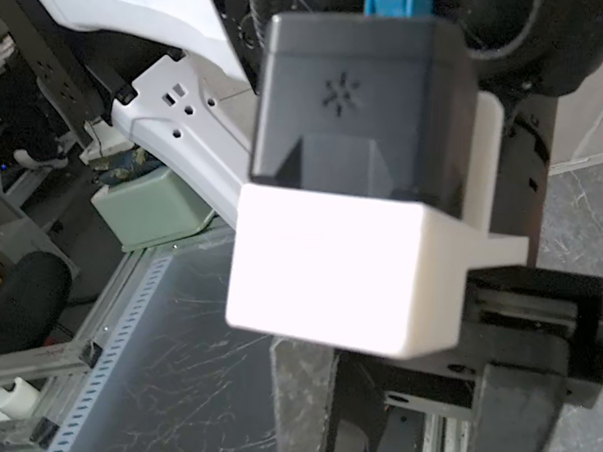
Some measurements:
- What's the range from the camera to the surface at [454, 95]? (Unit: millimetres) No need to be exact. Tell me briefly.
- That's 79 mm.
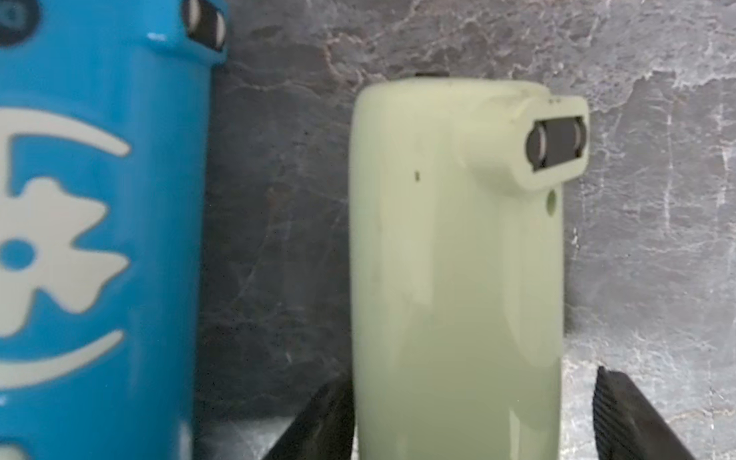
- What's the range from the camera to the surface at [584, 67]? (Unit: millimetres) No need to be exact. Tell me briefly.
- That's 84 mm.
